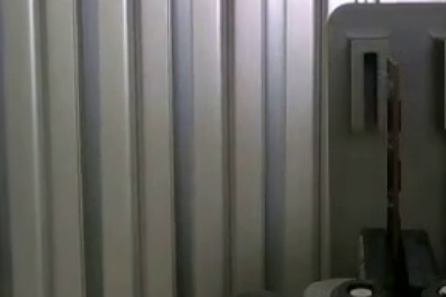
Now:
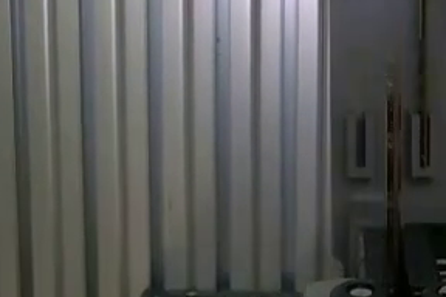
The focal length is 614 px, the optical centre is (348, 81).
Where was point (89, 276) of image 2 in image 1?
out of view
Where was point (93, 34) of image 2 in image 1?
[8, 185]
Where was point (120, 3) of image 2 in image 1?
[43, 144]
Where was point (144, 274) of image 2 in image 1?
out of view
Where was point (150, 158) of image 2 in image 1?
out of view
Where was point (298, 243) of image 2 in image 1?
out of view
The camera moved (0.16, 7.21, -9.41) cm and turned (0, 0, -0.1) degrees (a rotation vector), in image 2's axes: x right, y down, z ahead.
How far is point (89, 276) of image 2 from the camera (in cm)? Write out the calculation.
Same point in image 1: out of view, so can't triangulate
Depth ≈ 37.0 cm
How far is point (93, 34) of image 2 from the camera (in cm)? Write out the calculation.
Same point in image 1: (8, 185)
Lens distortion: small
Corrected for the turn = (8, 185) rotated by (0, 0, 0.1) degrees = (8, 184)
Parallax in y = 184 - 34 = 150 px
Pixels from centre = 184 - 81 = 103 px
Depth = (focal length * move down - pixels from centre * move ahead) / parallax = (614 * 7.21 - 103 * (-9.41)) / 150 = (4426.94 - (-969.23)) / 150 = 5396.17 / 150 = 36.0 cm
